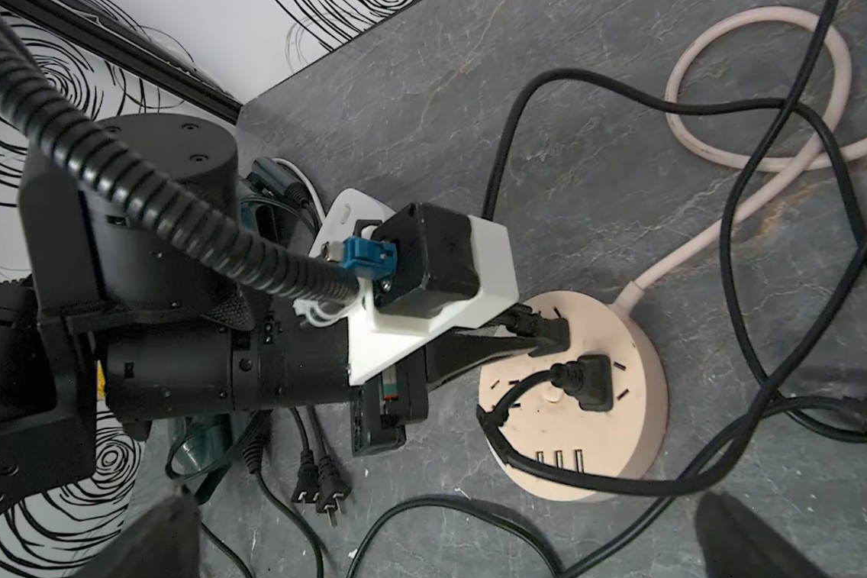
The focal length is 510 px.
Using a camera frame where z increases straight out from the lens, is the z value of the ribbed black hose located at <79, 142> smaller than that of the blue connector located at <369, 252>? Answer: yes
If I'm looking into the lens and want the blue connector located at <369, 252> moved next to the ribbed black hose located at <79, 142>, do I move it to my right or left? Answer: right
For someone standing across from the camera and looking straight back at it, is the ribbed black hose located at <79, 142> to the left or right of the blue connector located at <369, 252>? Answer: right
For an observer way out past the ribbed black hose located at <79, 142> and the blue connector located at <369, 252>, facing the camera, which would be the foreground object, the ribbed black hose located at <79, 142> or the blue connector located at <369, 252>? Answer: the blue connector
